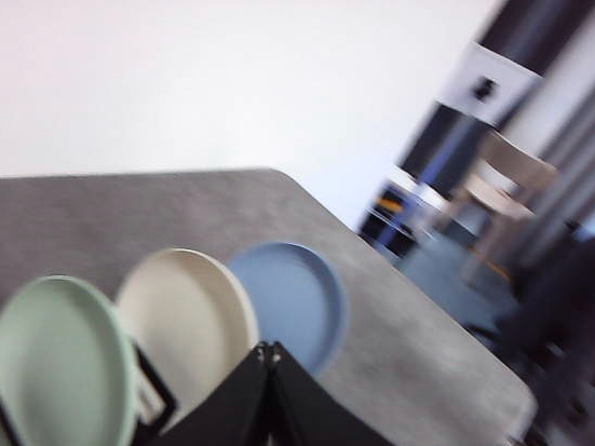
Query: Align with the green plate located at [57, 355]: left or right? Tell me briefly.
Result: My answer: left.
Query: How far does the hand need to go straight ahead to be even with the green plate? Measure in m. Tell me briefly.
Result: Around 0.271 m to go.
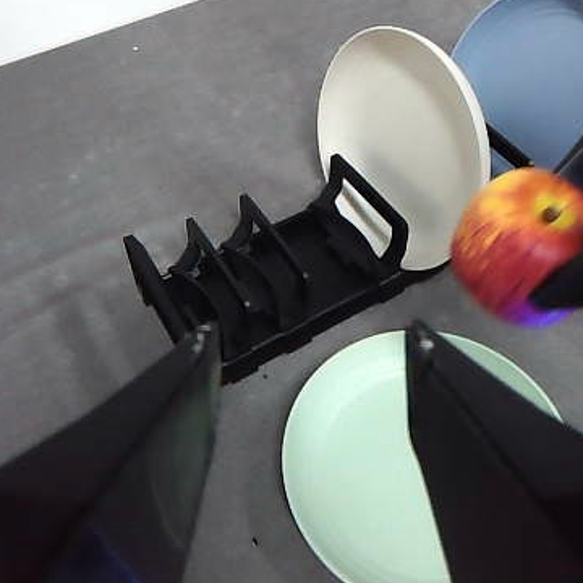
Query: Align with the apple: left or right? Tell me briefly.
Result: My answer: right.
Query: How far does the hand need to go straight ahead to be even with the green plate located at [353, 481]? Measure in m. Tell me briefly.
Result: Around 0.300 m to go.
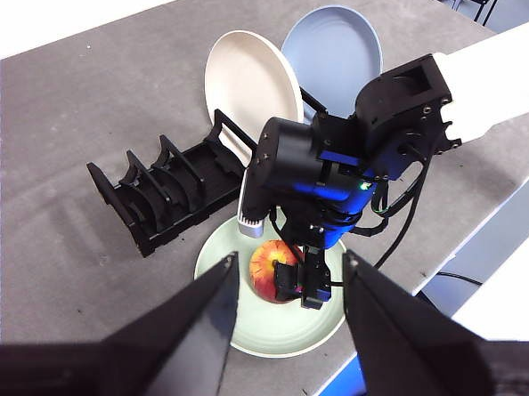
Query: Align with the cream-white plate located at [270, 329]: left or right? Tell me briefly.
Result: My answer: left.
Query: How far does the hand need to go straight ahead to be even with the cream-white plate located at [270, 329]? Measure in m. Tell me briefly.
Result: Around 0.280 m to go.
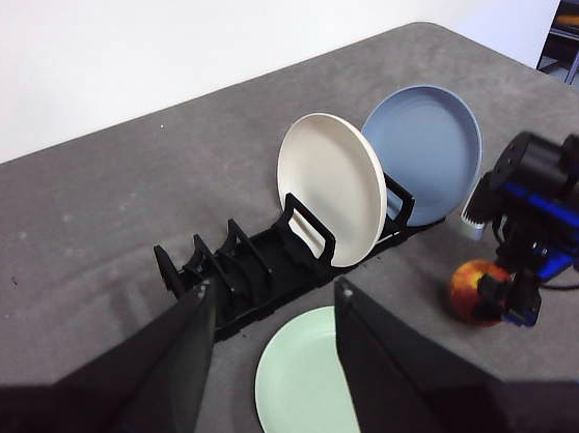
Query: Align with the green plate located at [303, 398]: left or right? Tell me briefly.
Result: My answer: right.
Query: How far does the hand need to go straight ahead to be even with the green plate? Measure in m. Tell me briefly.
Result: Around 0.294 m to go.
